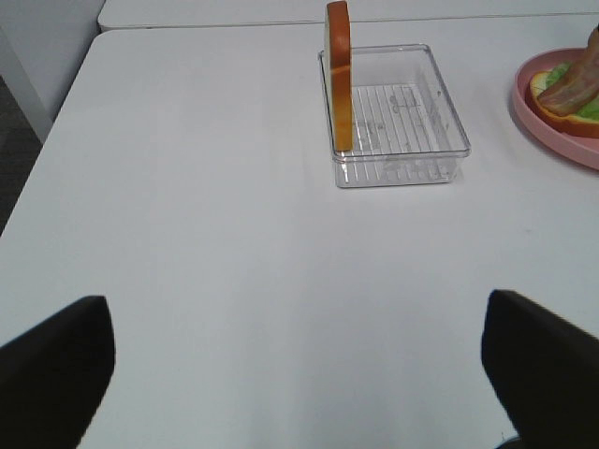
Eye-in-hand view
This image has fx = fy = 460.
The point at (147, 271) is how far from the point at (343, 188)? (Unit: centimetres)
~20.8 cm.
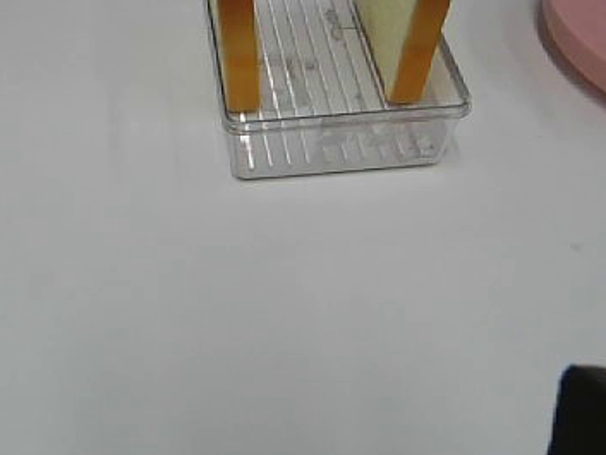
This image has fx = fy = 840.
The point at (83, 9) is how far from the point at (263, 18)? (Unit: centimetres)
~12.4 cm.
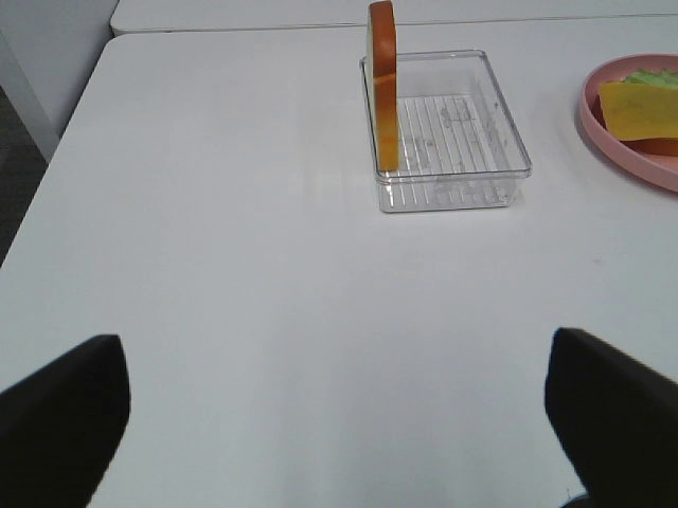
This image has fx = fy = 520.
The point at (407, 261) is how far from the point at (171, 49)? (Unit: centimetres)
~43.3 cm.
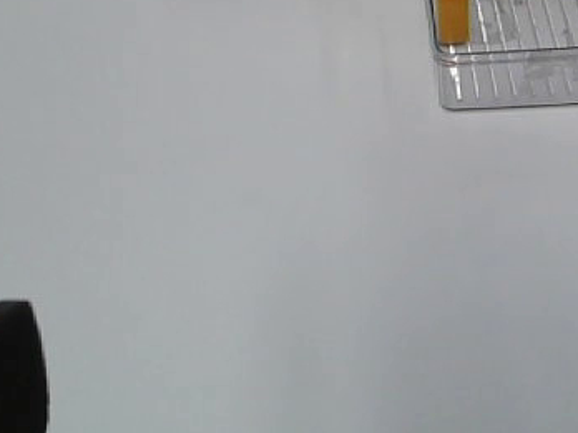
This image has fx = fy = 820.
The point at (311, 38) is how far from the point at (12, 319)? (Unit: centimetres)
~42.0 cm.
